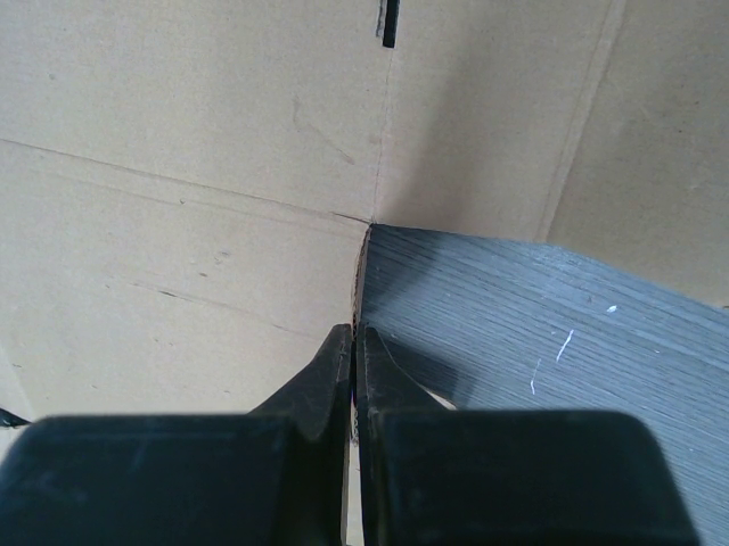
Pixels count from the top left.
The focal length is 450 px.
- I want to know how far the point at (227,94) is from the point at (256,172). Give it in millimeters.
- ~30 millimetres
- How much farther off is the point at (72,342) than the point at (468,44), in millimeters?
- ~133 millimetres
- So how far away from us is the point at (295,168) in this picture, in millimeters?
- ~175 millimetres
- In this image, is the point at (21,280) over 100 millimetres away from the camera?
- Yes
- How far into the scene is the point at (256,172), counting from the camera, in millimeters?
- ~180 millimetres
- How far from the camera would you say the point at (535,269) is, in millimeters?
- ~174 millimetres
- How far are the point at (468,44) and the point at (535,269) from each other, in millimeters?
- ~85 millimetres
